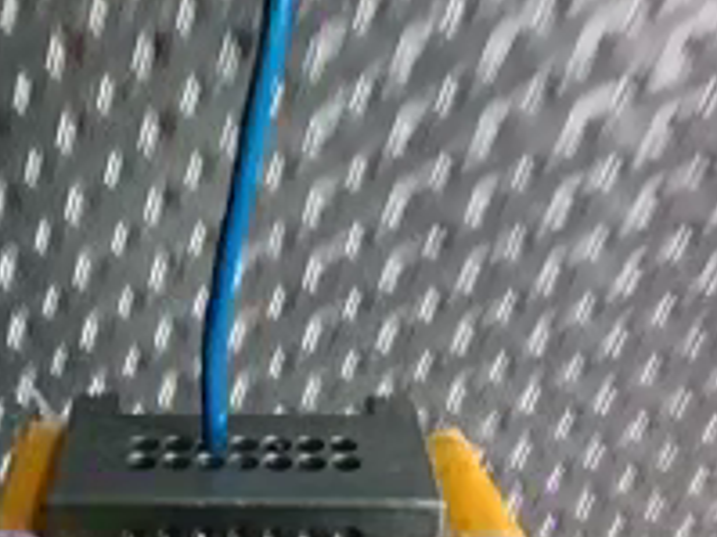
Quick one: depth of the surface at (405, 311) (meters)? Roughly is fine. 0.29 m
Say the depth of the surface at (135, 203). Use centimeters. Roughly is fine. 27 cm
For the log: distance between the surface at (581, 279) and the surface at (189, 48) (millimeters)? 116 mm
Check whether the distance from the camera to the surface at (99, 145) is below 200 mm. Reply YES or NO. NO
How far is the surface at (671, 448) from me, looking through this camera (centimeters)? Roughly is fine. 32 cm
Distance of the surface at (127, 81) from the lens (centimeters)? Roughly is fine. 25 cm
